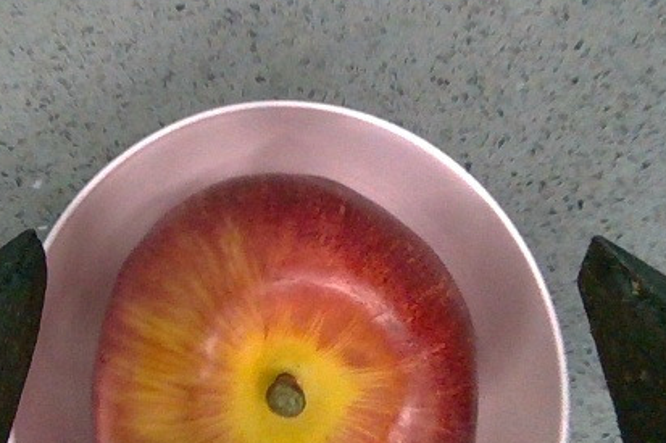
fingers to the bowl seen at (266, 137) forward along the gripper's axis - 5.9 centimeters
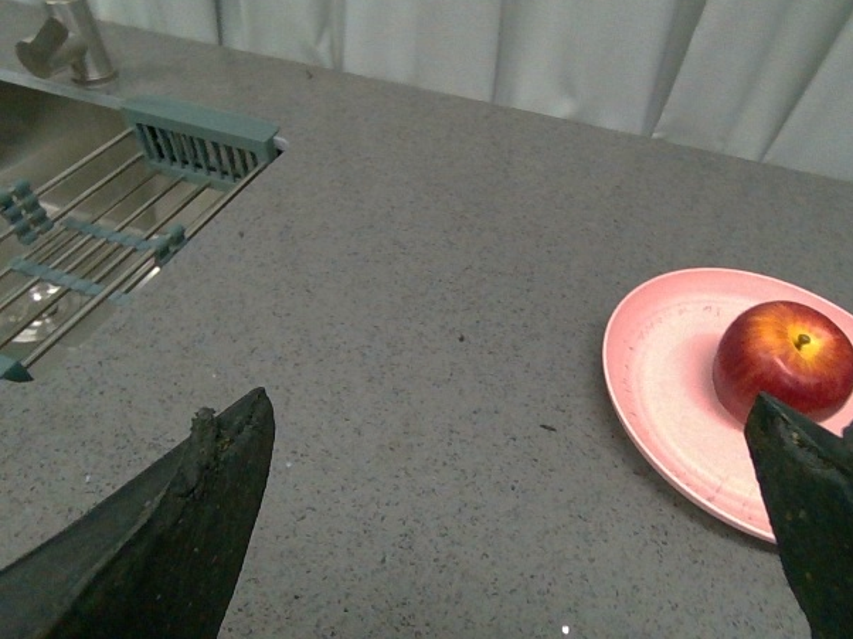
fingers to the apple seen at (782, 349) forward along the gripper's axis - 20.1 centimeters
